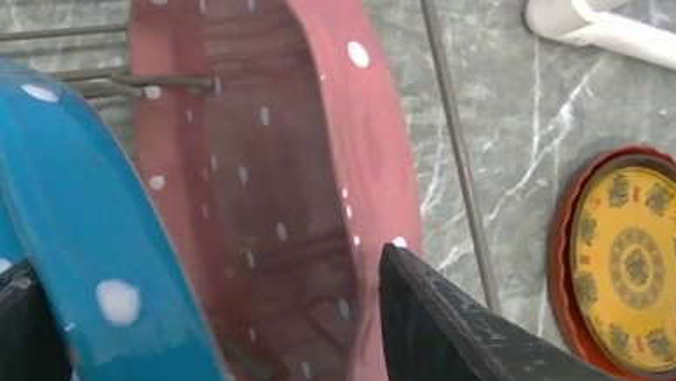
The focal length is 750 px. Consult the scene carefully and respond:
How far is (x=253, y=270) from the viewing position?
27.1 cm

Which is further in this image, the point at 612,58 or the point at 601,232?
the point at 612,58

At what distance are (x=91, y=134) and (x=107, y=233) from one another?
18 mm

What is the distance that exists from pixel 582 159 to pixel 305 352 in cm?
35.0

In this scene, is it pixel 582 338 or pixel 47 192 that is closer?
pixel 47 192

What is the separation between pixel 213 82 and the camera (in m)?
0.27

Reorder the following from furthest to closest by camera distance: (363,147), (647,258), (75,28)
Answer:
(647,258) → (75,28) → (363,147)

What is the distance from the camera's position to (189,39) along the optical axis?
28.5 centimetres

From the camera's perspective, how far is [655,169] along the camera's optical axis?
1.809 ft

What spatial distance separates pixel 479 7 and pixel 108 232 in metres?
0.43

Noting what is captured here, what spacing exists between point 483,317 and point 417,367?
0.02 metres

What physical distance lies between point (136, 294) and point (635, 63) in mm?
539

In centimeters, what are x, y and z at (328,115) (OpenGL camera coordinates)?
(-0.2, 1.6, -16.0)

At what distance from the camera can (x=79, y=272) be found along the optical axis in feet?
0.37

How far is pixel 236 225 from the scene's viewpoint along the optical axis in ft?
0.91

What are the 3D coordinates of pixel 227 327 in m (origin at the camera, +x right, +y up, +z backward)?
(-0.044, -0.054, -0.294)

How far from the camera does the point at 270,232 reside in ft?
0.82

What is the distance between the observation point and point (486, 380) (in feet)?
0.28

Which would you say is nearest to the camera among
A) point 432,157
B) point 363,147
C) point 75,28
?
point 363,147

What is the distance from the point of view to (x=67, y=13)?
1.182 ft

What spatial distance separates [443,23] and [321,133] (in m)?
0.34

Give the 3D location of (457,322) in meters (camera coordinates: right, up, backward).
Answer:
(0.016, -0.018, -0.103)

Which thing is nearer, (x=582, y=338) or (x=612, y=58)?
(x=582, y=338)
